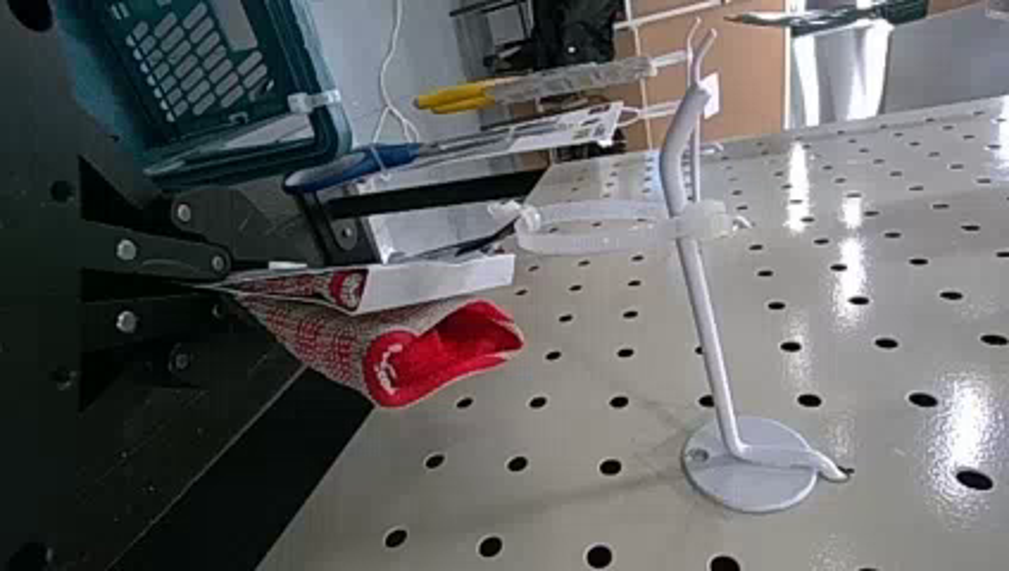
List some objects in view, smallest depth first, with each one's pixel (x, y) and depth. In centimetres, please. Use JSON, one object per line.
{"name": "white metal hook stand", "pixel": [750, 465], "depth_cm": 13.8}
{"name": "blue handled tool", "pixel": [367, 160], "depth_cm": 30.2}
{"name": "teal plastic basket", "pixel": [222, 91], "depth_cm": 37.9}
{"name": "yellow handled tool", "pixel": [465, 96], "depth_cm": 44.0}
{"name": "white cable", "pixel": [410, 132], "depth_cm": 239.3}
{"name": "black bag", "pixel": [565, 32], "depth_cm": 276.3}

